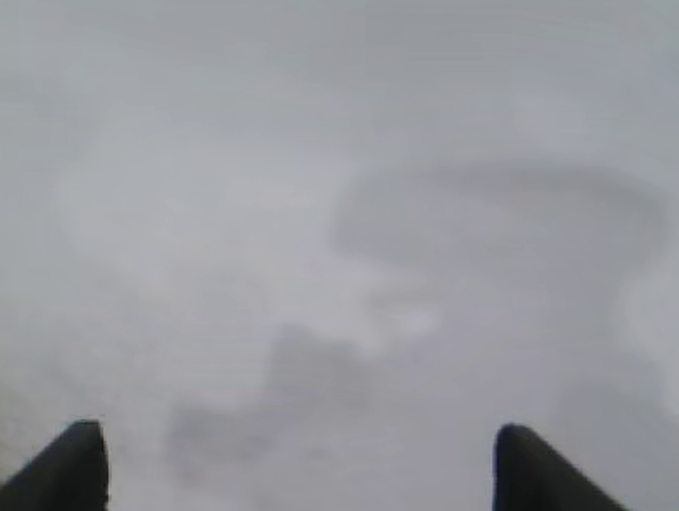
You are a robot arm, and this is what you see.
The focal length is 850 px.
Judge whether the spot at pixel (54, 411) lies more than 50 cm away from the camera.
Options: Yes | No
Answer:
No
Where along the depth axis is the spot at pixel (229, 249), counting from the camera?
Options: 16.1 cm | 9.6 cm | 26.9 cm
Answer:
26.9 cm
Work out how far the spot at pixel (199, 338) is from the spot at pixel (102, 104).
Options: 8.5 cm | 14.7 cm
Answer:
8.5 cm
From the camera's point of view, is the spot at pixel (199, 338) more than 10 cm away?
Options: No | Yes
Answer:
Yes
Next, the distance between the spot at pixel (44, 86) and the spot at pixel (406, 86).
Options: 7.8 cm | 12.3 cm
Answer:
12.3 cm
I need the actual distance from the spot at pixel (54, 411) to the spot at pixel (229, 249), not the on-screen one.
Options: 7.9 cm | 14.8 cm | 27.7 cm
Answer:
7.9 cm
